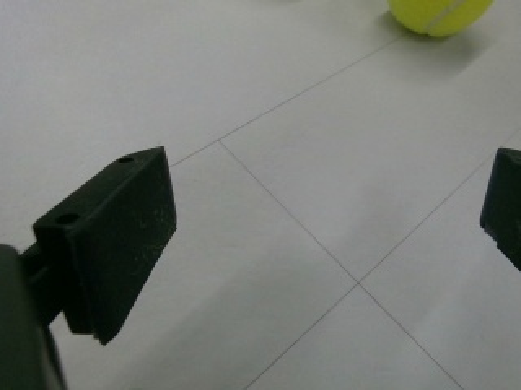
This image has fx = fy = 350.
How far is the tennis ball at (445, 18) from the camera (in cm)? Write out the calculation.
True size ≈ 4.6 cm
Edges: (396, 18), (477, 18)
Size in pixels = 477 - 396 = 81 px
Distance = focal length · true size / size in pixels = 350 · 4.6 / 81 = 19.9 cm
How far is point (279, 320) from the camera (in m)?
0.125
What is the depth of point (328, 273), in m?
0.135
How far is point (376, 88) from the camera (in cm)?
19.6
